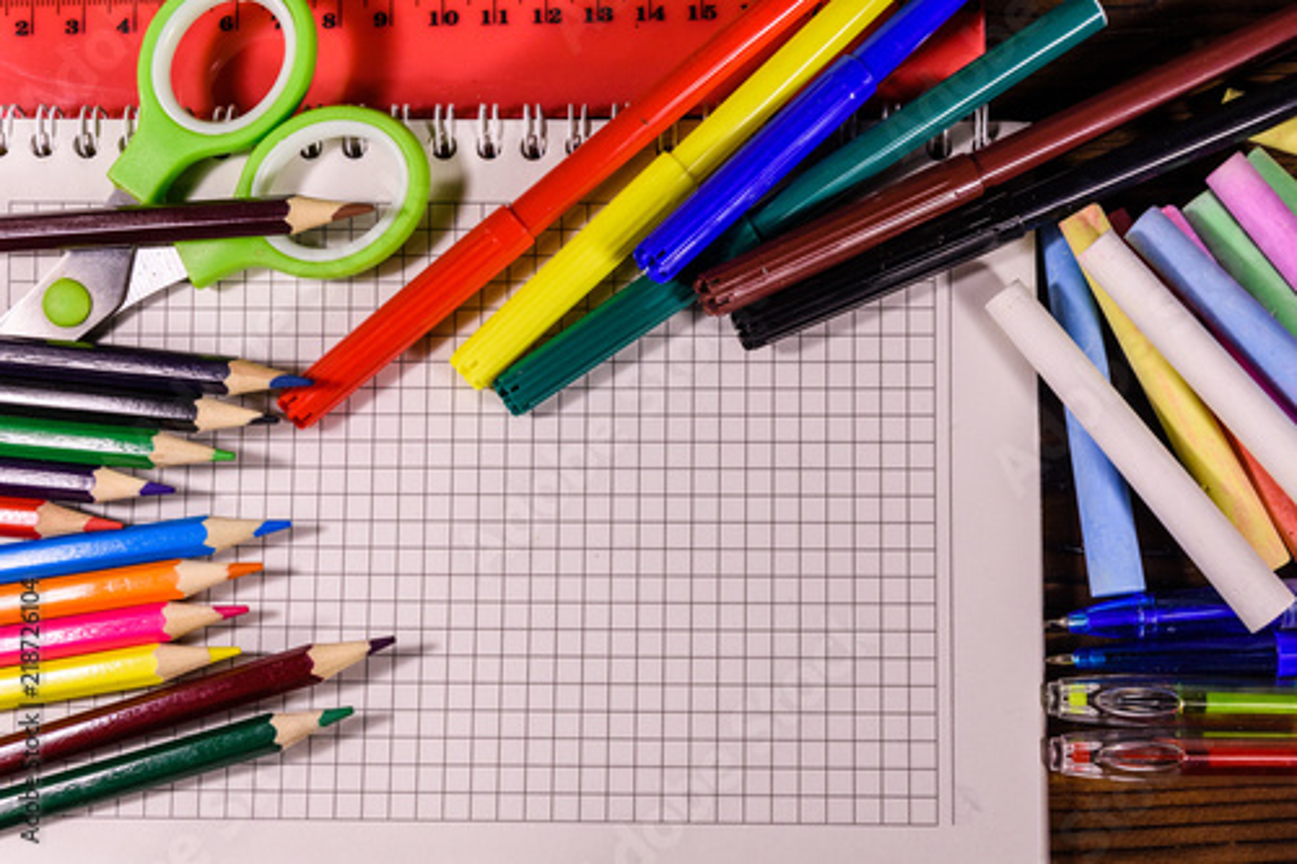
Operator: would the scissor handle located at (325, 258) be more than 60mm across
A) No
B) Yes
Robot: A
